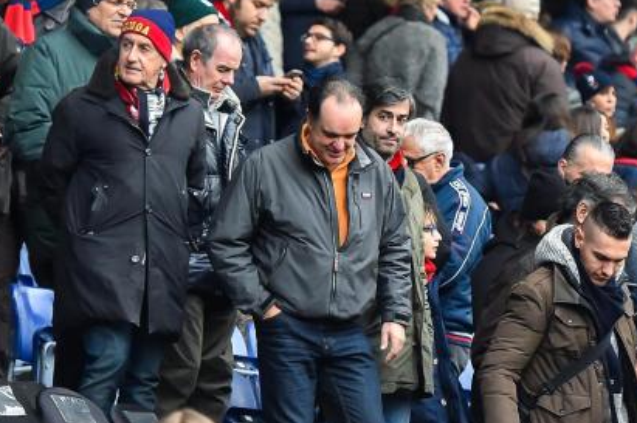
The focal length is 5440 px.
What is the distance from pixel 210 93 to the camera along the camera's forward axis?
62.7 feet

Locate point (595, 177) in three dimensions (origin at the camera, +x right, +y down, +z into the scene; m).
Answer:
(0.92, -0.11, 17.97)

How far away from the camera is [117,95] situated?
17.9 meters

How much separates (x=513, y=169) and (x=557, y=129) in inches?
10.6

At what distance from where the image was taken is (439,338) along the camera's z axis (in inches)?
763

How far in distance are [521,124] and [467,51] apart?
113 cm

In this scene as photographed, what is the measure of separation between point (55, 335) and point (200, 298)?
51 cm

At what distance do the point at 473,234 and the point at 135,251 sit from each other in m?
2.45

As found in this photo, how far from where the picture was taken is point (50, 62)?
1917 cm

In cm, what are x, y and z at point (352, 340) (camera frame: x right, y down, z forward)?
(11, 41, 1750)

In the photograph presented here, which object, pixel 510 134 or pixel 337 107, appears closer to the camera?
pixel 337 107

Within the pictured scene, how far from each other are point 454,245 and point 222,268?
98.9 inches

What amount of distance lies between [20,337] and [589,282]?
3.21m

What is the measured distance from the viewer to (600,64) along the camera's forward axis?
92.4 ft

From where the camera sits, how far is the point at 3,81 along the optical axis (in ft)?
66.6

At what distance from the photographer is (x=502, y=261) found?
1987cm

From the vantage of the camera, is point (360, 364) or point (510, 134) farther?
point (510, 134)

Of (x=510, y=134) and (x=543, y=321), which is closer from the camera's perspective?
(x=543, y=321)

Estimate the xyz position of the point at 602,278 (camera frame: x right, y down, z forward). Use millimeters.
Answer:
(893, 210, 17131)

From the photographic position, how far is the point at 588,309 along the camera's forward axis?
674 inches

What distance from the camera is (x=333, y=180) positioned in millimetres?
17719
